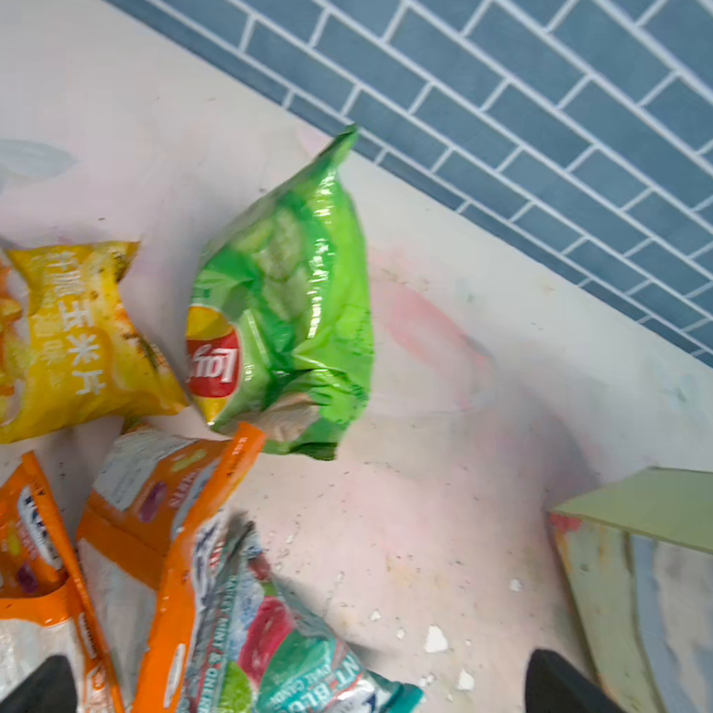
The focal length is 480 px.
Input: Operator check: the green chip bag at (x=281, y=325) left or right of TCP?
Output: Left.
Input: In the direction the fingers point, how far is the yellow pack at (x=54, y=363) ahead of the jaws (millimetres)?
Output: 178 millimetres.
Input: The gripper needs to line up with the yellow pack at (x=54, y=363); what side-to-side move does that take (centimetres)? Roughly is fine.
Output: Left 14 centimetres.
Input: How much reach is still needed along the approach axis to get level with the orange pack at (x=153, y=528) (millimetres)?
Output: 96 millimetres.
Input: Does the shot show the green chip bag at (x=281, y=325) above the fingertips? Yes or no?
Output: Yes.
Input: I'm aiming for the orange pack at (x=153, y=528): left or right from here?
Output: Left.
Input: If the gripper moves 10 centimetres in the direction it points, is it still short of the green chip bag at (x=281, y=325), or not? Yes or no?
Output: Yes.
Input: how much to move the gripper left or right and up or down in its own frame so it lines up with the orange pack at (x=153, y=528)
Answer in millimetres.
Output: Left 63 millimetres and down 55 millimetres.
